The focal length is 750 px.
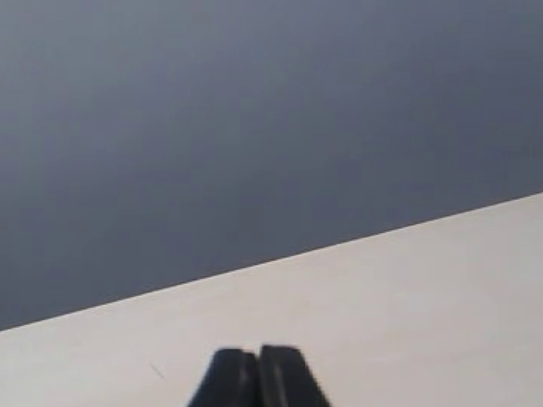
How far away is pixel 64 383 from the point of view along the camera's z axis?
1.908 feet

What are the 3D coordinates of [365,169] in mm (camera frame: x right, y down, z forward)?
(124, -44, 991)

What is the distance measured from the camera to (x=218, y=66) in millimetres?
920

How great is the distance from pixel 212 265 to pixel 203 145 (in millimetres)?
171

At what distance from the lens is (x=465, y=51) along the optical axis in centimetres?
94.2

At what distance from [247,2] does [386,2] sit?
0.167m

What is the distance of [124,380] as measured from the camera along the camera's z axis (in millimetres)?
567

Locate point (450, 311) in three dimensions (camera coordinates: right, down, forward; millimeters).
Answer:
(130, 78, 548)

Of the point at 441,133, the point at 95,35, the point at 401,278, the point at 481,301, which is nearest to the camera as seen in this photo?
the point at 481,301

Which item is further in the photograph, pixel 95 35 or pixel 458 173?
pixel 458 173

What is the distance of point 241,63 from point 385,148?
219 mm

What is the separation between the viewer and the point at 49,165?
0.950 m

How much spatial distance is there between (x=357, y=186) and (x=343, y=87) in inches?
5.37

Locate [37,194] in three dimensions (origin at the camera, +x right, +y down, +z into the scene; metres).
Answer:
(-0.301, -0.012, 0.964)

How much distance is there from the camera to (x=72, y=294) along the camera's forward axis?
3.344ft

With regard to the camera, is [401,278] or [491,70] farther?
[491,70]

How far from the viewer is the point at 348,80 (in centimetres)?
94.2

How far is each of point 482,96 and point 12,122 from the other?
0.592m

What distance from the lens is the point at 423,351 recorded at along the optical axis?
51.4cm

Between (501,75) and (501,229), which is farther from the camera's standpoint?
(501,75)

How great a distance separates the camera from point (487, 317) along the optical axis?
1.743ft

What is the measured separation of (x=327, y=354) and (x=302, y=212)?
0.477 m

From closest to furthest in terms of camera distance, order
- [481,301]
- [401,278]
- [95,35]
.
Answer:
[481,301] → [401,278] → [95,35]
